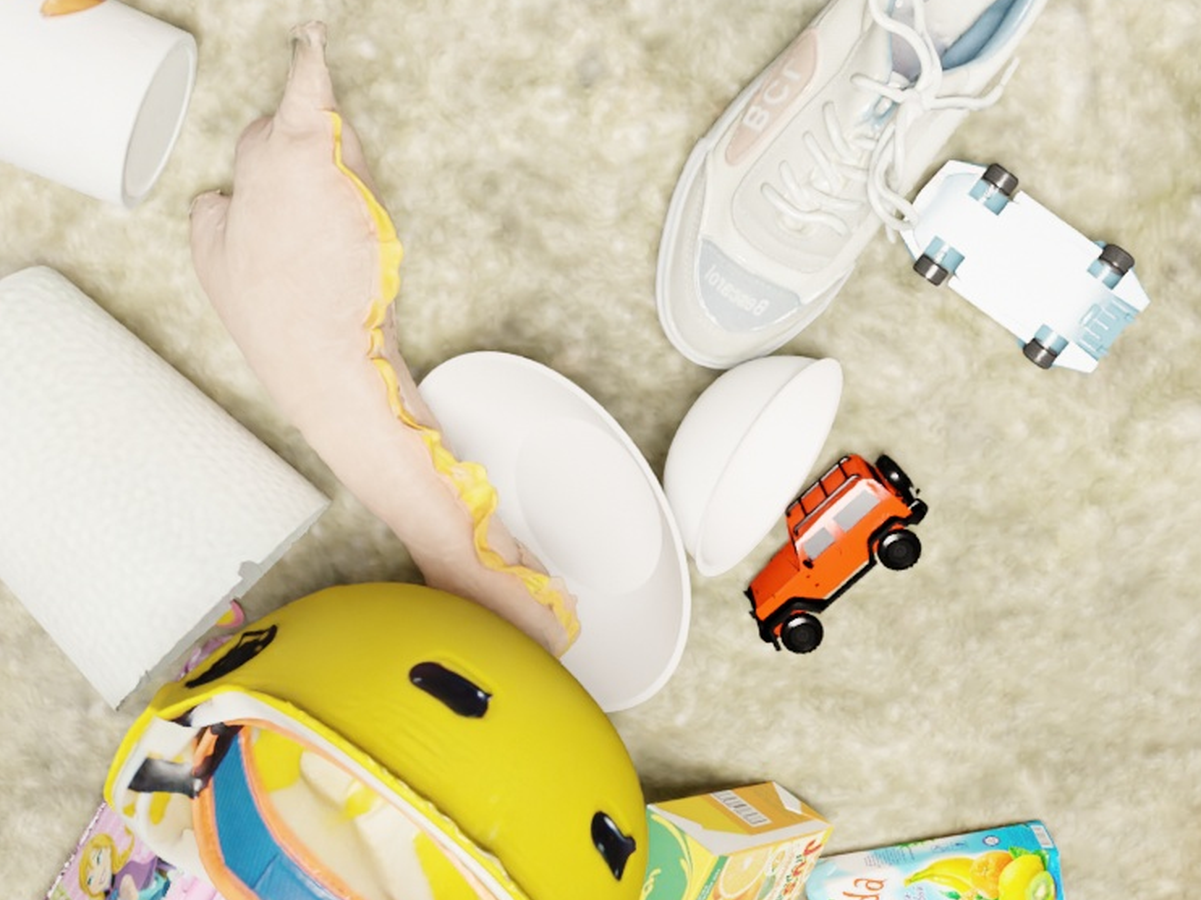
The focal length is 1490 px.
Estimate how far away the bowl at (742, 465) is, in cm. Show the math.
Edges: (837, 362), (698, 570)
Actual size ≈ 11.2 cm
Size in the image = sqrt((837 - 698)^2 + (570 - 362)^2) = 250 px
Distance from the camera = focal length * actual size / size in the image = 1490 * 11.2 / 250 = 66.8 cm
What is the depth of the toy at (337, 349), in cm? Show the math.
Edges: (292, 38), (566, 651)
Actual size ≈ 28.5 cm
Size in the image = sqrt((566 - 292)^2 + (651 - 38)^2) = 671 px
Distance from the camera = focal length * actual size / size in the image = 1490 * 28.5 / 671 = 63.3 cm
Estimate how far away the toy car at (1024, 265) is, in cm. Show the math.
Edges: (921, 186), (1117, 338)
Actual size ≈ 11.0 cm
Size in the image = sqrt((1117 - 921)^2 + (338 - 186)^2) = 248 px
Distance from the camera = focal length * actual size / size in the image = 1490 * 11.0 / 248 = 66.1 cm
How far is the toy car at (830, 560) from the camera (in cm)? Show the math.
Edges: (752, 615), (911, 482)
Actual size ≈ 9.7 cm
Size in the image = sqrt((911 - 752)^2 + (615 - 482)^2) = 207 px
Distance from the camera = focal length * actual size / size in the image = 1490 * 9.7 / 207 = 69.8 cm
